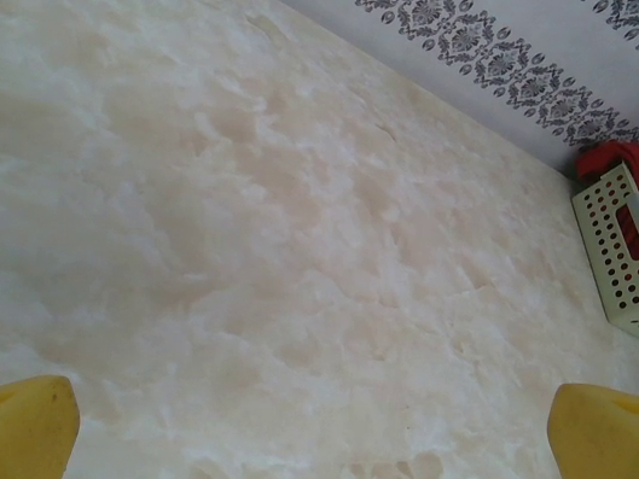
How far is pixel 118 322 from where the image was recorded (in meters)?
0.24

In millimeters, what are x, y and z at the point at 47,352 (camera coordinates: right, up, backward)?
(-127, -53, -218)

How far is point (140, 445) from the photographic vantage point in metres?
0.22

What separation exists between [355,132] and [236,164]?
0.15 m

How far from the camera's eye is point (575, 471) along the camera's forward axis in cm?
8.9

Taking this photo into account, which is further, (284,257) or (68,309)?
(284,257)

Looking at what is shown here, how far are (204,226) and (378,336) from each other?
0.473 feet

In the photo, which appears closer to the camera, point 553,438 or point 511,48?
point 553,438

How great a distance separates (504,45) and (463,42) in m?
0.05

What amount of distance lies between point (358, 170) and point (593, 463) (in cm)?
35.0

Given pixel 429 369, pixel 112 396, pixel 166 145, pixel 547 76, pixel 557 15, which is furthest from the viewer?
pixel 547 76

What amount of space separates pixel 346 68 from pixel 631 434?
1.524 feet

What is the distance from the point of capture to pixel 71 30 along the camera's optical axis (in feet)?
1.03

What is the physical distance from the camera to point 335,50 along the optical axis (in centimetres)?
49.3

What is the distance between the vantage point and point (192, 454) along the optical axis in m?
0.23

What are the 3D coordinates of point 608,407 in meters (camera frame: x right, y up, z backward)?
(0.048, -0.028, -0.079)

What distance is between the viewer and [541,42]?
0.53 meters

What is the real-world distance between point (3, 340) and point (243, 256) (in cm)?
13.9

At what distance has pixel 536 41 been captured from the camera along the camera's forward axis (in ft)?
1.74

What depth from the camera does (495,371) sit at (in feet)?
1.30

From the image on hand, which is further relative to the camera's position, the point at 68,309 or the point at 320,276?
the point at 320,276

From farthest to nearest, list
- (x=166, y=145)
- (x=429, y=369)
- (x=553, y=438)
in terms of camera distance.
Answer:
(x=429, y=369) → (x=166, y=145) → (x=553, y=438)

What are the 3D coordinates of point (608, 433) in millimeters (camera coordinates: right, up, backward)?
(47, -32, -79)
